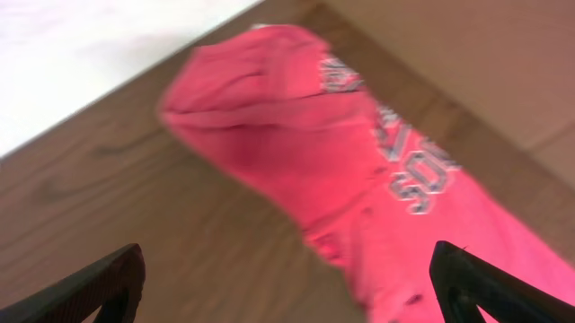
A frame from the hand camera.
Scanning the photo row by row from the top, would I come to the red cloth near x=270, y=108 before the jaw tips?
Yes.
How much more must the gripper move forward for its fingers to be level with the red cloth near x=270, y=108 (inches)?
10.8 in.
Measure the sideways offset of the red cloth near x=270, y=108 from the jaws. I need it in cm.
That's 1.9 cm to the left.
